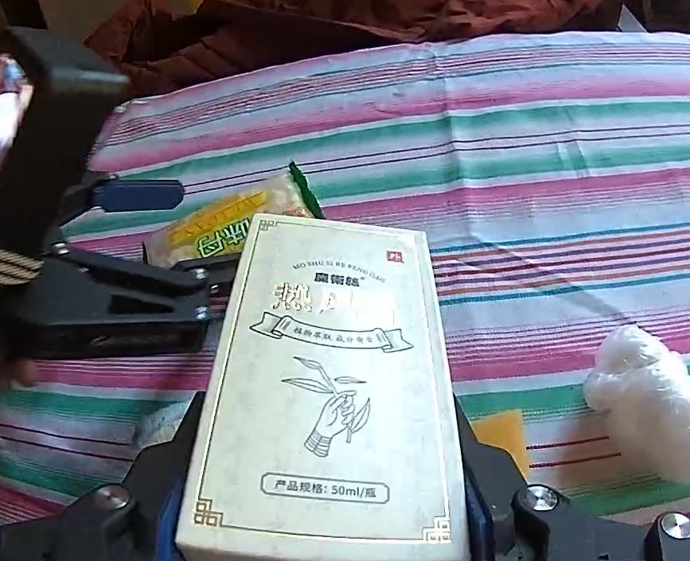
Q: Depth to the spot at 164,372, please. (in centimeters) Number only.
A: 23.9
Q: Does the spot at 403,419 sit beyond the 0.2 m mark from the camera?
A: no
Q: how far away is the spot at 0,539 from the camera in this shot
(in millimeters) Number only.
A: 60
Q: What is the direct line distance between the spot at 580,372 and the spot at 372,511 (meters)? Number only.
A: 0.147
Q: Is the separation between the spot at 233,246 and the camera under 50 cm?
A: yes
